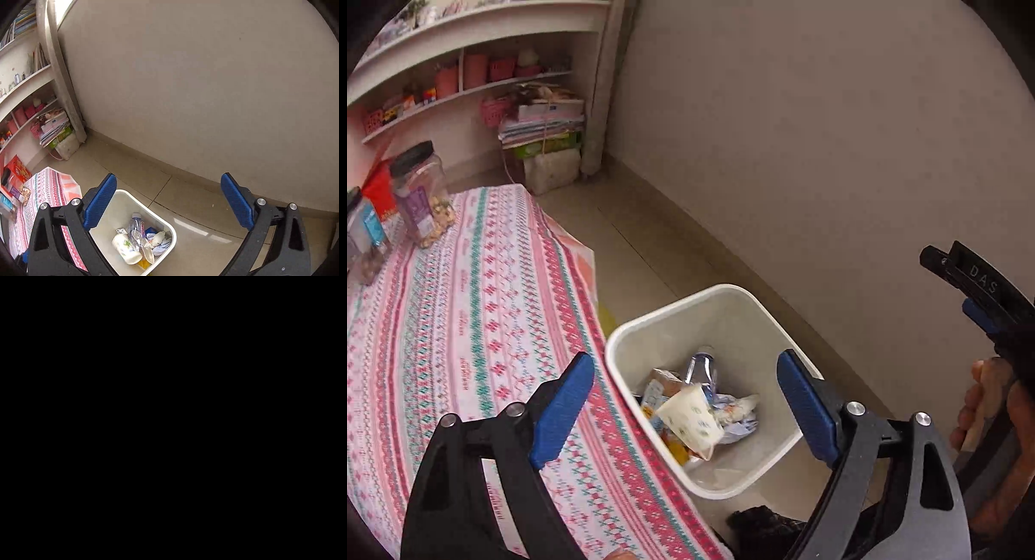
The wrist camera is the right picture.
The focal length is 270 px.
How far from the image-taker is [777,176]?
0.532 m

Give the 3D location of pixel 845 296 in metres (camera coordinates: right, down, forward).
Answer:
(0.351, 0.026, 0.505)

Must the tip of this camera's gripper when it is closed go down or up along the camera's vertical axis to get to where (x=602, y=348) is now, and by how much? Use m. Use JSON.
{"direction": "down", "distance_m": 0.036}

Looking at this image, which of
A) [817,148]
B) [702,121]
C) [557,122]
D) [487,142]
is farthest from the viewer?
[487,142]

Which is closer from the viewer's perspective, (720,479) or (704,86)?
(720,479)

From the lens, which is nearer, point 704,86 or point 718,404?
point 718,404

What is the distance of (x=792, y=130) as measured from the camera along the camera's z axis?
0.458 m

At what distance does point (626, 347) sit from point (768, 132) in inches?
20.65

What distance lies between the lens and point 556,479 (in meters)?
0.173

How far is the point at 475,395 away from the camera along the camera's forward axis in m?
0.198

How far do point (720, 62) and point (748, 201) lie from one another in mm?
380

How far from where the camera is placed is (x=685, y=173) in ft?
2.411

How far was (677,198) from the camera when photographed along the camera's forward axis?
2.637 ft

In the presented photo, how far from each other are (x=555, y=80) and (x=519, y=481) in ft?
4.114

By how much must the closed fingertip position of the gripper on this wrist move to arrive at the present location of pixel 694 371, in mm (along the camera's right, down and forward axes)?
(15, 114, 312)

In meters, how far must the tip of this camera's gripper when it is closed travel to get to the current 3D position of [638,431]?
0.153

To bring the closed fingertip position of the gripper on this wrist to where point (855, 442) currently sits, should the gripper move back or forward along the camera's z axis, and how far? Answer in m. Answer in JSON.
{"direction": "back", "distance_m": 0.079}

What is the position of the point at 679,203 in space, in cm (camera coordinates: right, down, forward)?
(-2.0, -25.6, 80.5)

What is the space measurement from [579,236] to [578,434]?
66.1 cm

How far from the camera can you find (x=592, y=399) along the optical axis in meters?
0.236

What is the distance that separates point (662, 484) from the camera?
0.193 m

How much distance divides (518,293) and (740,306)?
0.310 metres

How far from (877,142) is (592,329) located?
0.559 metres

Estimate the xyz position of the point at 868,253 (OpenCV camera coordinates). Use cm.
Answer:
(36.6, -6.4, 43.7)

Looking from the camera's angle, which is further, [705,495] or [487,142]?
[487,142]

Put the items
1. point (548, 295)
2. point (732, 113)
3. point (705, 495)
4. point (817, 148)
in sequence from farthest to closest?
point (732, 113), point (817, 148), point (548, 295), point (705, 495)

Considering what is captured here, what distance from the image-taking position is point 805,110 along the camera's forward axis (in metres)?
0.413
